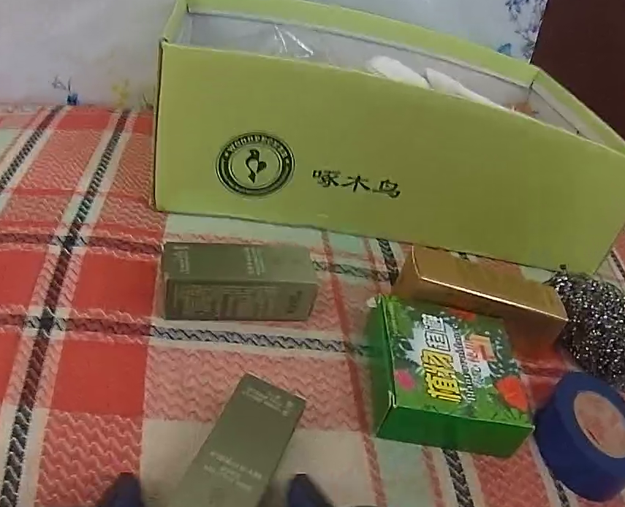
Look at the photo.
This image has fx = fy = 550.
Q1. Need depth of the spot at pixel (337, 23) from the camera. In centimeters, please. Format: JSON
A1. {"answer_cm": 36.4}

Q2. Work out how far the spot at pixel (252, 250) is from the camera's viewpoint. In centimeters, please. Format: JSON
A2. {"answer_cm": 22.0}

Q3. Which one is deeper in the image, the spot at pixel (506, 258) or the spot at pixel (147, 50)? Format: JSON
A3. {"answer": "spot at pixel (147, 50)"}

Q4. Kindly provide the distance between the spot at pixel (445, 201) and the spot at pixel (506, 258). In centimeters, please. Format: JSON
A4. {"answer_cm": 6.1}

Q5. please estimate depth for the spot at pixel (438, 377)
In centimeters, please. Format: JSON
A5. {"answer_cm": 19.5}

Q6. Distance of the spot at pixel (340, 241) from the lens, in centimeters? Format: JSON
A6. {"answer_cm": 28.0}

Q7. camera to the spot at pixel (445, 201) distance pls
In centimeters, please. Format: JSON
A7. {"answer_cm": 28.2}

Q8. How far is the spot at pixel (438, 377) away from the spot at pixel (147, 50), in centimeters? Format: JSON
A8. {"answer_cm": 30.0}

